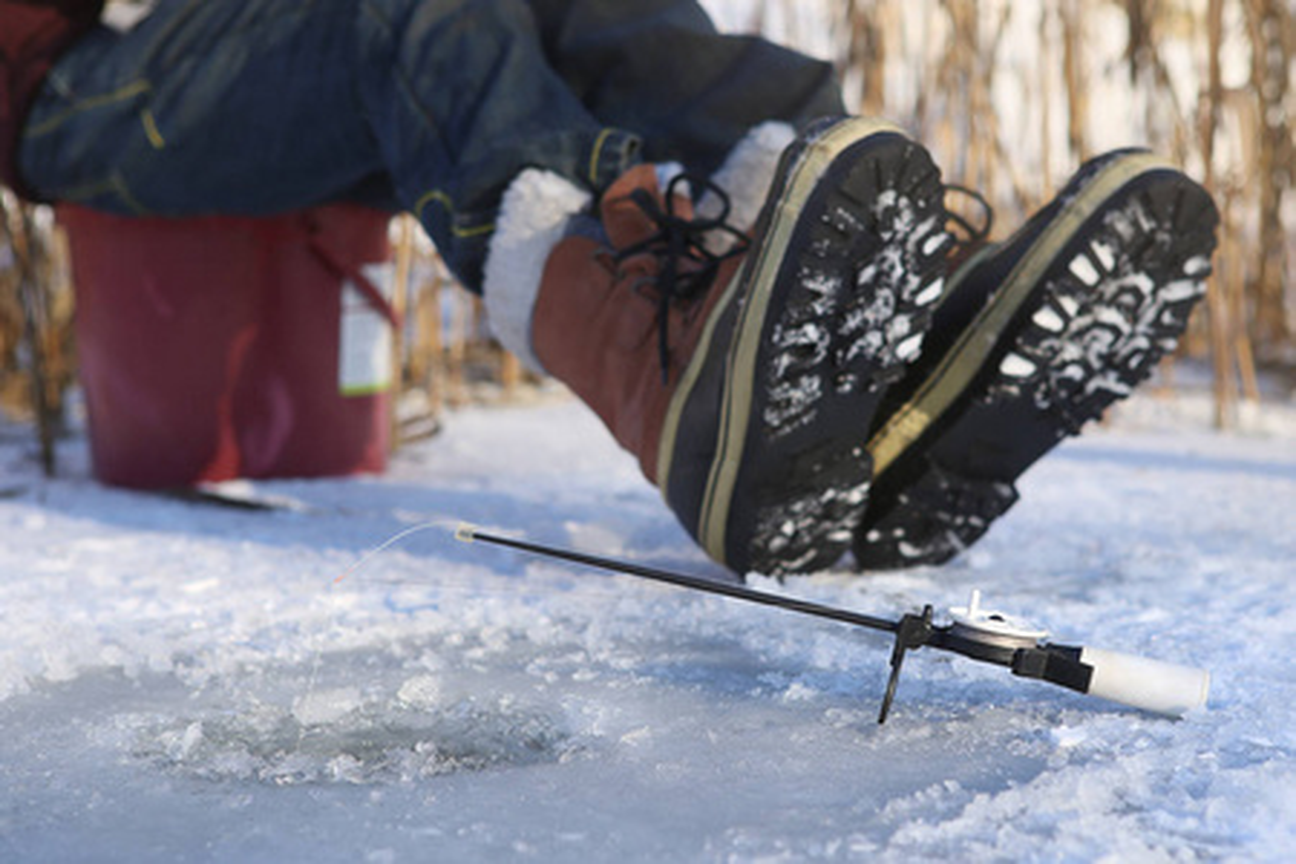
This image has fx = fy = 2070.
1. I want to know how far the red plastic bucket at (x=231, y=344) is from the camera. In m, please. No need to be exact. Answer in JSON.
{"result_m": 1.8}
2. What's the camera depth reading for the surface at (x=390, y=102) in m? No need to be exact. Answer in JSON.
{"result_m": 1.5}
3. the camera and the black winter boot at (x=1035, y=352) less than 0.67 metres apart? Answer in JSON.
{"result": false}
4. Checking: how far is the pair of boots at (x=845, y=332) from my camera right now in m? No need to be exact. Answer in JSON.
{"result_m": 1.2}
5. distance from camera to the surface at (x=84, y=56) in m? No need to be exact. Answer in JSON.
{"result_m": 1.7}
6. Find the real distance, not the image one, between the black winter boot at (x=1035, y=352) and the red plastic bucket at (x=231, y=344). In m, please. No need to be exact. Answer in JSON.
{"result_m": 0.8}
